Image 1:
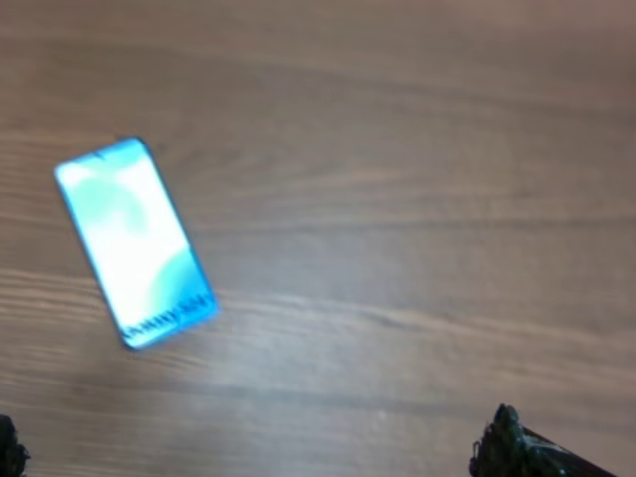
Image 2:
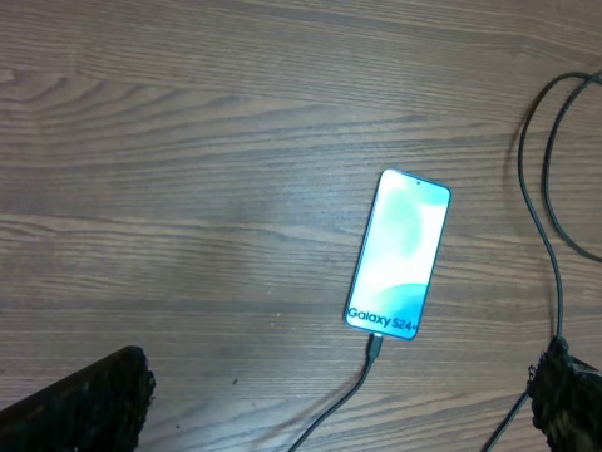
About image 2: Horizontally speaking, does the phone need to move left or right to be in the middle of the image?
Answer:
Left.
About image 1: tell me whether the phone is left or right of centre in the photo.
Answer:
Left.
